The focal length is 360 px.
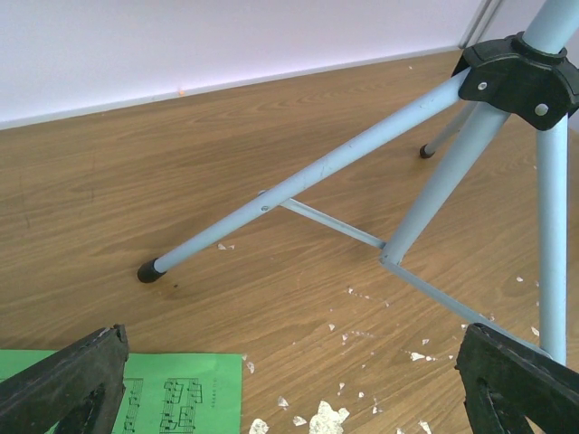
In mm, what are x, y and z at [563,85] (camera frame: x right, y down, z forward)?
(133, -66, 170)

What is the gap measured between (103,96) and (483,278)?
21.10 inches

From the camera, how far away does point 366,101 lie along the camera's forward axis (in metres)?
0.567

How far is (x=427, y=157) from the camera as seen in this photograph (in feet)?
1.659

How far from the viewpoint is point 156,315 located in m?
0.321

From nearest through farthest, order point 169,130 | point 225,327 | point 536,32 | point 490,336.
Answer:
point 490,336
point 536,32
point 225,327
point 169,130

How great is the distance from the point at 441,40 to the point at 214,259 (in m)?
0.682

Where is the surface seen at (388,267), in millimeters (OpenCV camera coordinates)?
(100, 46, 352)

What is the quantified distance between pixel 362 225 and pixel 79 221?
0.308 metres

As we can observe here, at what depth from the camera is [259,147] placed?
0.469 meters

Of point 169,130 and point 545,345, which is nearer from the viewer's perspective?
point 545,345

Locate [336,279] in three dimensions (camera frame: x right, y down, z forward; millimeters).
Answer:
(51, 61, 369)

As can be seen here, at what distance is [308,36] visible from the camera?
570 millimetres

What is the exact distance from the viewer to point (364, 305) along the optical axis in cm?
35.6

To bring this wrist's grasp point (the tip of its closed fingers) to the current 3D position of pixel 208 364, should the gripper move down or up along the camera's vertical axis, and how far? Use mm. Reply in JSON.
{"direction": "down", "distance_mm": 89}

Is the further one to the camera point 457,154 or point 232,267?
point 232,267

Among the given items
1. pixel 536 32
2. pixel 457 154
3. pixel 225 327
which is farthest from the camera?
pixel 225 327

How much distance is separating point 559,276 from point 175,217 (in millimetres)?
337

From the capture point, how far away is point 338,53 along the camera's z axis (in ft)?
2.053

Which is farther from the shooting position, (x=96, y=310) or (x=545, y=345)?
(x=96, y=310)

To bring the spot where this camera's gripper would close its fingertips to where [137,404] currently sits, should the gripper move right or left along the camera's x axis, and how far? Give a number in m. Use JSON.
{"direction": "left", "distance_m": 0.118}

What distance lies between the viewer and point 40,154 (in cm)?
41.1

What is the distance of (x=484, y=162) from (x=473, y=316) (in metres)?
0.305

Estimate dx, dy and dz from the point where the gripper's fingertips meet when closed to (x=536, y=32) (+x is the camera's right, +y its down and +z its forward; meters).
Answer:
(0.120, -0.126, 0.076)

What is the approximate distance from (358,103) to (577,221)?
34.7 cm

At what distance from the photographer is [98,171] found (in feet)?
1.338

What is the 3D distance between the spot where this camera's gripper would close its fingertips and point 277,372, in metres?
0.233
